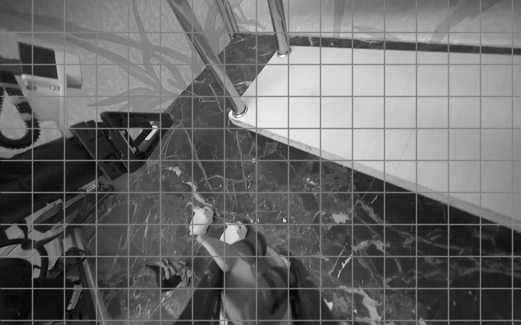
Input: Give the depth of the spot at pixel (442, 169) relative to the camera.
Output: approx. 0.19 metres
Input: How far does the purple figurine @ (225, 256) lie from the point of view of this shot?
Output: approx. 0.08 metres
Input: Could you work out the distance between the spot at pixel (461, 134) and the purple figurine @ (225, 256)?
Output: approx. 0.27 metres
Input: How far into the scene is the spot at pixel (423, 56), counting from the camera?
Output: approx. 0.26 metres
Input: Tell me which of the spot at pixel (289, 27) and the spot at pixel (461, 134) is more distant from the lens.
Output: the spot at pixel (289, 27)
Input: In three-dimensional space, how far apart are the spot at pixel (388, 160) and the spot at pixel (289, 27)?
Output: approx. 0.51 metres
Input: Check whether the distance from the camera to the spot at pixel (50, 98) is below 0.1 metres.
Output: no
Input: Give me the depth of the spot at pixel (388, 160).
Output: approx. 0.21 metres
